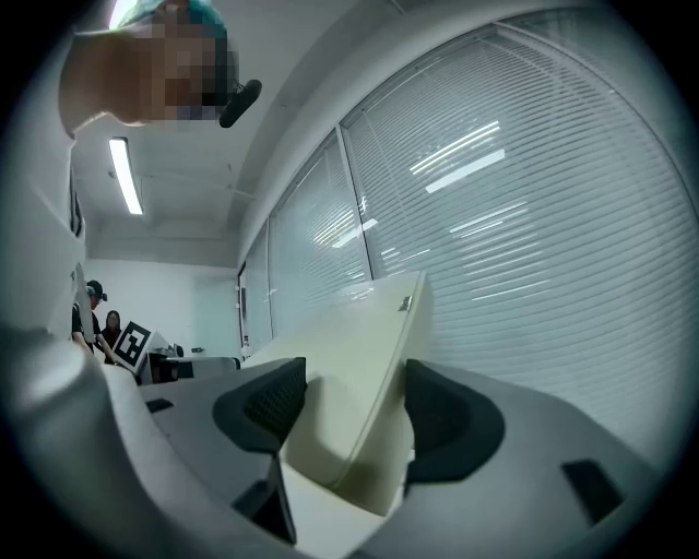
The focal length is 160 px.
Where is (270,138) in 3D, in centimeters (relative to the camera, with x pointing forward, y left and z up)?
(161.9, 103.6, 181.4)

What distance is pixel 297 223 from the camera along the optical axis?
1.047 metres

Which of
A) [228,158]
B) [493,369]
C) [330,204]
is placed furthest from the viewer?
[228,158]

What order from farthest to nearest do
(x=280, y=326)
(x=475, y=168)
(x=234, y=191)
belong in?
(x=234, y=191) → (x=280, y=326) → (x=475, y=168)

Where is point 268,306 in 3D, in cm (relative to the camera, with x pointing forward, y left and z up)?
(137.9, 74.0, -24.9)

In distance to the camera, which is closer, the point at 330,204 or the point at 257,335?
the point at 330,204

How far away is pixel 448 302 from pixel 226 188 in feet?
9.532

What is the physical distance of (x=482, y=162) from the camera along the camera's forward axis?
0.320m

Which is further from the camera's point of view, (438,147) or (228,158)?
(228,158)

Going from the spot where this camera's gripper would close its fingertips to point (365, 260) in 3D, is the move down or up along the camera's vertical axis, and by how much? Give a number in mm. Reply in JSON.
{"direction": "up", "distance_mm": 117}

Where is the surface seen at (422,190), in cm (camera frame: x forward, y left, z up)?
(45.7, -22.3, 27.6)

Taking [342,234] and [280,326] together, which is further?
[280,326]

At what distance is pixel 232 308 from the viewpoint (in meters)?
2.743

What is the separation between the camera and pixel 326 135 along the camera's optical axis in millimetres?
845

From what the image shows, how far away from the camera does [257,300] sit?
1672 millimetres

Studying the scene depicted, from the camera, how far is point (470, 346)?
13.53 inches

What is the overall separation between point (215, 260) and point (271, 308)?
257.8cm

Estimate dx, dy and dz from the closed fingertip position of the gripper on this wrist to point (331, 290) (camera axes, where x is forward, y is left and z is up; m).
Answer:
(0.628, 0.079, -0.003)

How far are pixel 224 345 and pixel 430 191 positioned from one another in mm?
3577

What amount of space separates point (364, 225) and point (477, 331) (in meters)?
0.506

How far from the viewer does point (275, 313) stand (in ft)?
4.045

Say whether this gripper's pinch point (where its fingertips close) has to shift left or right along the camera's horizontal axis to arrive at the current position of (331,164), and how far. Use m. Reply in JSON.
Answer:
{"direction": "left", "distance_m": 0.102}

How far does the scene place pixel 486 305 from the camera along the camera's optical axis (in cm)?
32.6

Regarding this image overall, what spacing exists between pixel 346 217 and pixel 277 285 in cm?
82.4

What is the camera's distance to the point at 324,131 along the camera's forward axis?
0.890 metres

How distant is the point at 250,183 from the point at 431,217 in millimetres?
2926

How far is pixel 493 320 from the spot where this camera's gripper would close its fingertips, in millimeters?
401
